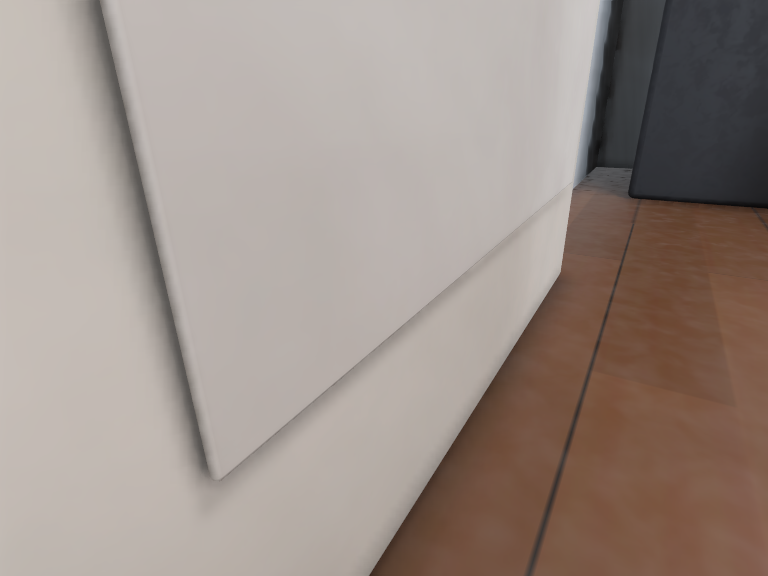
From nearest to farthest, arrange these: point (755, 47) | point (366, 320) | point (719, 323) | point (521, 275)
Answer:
point (366, 320)
point (521, 275)
point (719, 323)
point (755, 47)

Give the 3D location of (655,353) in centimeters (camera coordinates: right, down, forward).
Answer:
(34.1, 8.2, 54.9)

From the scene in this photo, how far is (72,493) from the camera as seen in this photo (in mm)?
112

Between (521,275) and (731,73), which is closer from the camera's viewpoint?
(521,275)

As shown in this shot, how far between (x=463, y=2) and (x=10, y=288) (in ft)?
0.794

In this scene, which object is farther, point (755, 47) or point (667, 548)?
point (755, 47)

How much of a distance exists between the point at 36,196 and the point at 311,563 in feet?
0.683

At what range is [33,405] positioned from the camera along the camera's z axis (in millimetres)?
101

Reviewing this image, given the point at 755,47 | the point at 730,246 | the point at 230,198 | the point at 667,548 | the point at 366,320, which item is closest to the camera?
the point at 230,198

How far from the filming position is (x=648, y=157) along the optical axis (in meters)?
1.327

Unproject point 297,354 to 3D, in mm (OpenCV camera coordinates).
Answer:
(-33, 26, 168)

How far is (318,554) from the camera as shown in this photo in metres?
0.227

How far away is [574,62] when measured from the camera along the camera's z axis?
0.513m

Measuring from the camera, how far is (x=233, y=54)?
12.0 cm

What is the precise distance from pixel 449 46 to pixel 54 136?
0.196m

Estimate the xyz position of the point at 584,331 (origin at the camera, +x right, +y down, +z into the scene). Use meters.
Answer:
(0.278, 0.060, 0.605)

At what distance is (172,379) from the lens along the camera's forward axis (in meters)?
0.132

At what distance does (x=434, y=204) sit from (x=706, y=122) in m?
1.380

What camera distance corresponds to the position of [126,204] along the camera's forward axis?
0.110 meters

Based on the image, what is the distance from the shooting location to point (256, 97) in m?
0.129

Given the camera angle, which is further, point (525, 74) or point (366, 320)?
point (525, 74)

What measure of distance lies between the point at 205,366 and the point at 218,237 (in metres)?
0.039

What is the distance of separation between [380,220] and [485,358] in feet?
0.930
